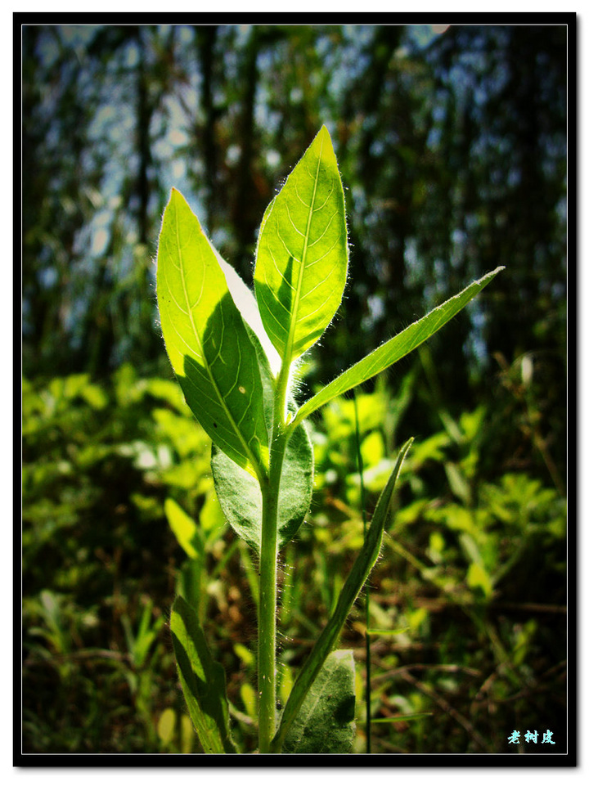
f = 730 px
the narrow blade-like leaf at x=342, y=604 length estimate: 4.6 inches.
camera-to-hairy plant stem distance: 10.3 inches.
the plant sprout at x=270, y=431 ↔ the narrow blade-like leaf at x=342, y=604 distance: 2.6 inches.
